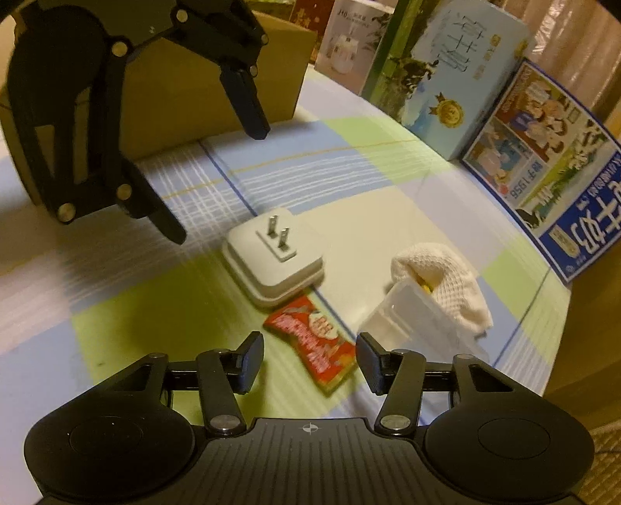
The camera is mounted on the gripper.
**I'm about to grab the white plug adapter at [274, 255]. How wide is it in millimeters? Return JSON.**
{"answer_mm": 64}

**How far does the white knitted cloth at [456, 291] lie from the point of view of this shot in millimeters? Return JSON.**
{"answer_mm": 181}

